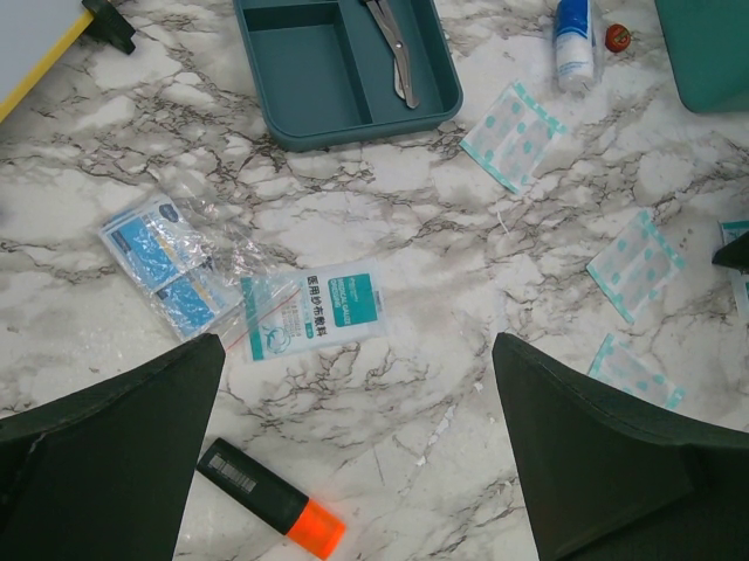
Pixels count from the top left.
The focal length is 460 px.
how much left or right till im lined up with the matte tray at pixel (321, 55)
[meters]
0.039 m to the left.
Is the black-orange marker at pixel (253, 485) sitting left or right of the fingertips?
Left.
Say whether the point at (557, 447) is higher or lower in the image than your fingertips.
Lower.
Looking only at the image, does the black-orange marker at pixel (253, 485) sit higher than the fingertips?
Nope.
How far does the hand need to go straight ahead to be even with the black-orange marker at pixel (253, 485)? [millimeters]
~9 mm.
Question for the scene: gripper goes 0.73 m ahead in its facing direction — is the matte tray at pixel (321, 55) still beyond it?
Nope.
